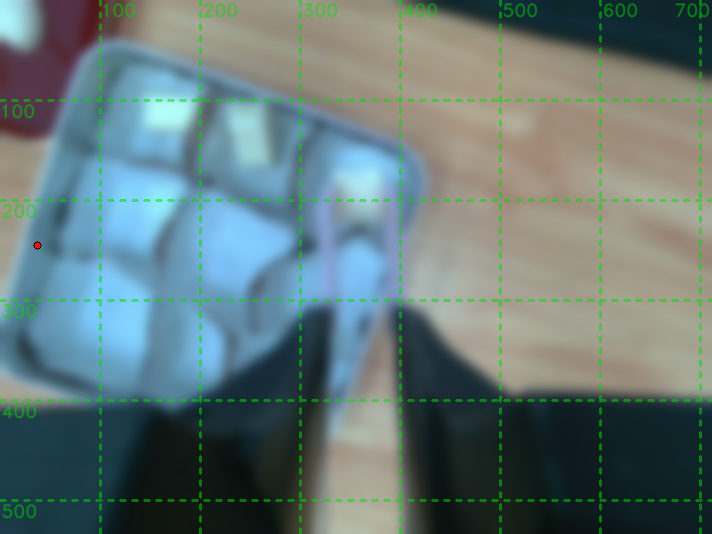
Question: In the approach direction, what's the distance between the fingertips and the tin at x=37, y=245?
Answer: 8.3 cm

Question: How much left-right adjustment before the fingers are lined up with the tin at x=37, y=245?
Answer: left by 16.8 cm

